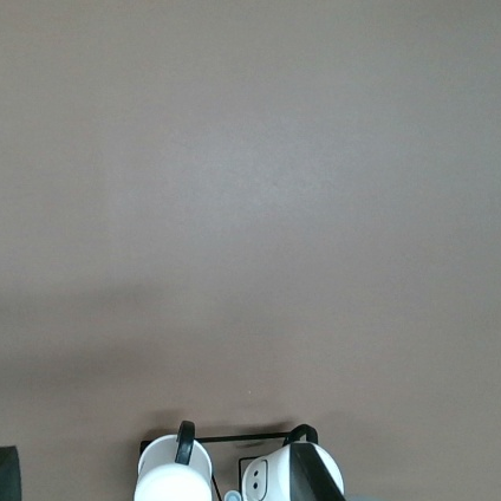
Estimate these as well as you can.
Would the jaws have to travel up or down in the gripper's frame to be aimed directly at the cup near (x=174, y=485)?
down

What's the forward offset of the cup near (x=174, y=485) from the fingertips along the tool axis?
31.1 centimetres

